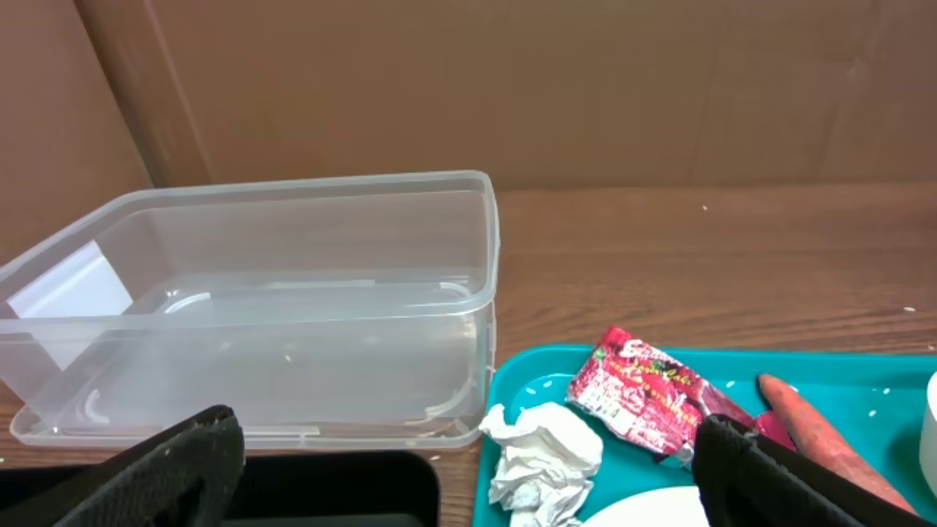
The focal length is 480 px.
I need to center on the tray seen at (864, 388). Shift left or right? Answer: right
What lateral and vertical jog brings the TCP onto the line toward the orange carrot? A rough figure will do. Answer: 19 centimeters to the right and 12 centimeters down
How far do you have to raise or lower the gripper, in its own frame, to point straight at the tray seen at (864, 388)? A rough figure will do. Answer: 13 centimeters down
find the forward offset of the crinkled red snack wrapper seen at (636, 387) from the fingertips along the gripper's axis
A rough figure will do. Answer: 16 centimeters
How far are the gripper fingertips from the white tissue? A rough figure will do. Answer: 17 centimeters
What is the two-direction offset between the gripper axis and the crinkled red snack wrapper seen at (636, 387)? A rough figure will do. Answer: 10 centimeters to the right and 12 centimeters down
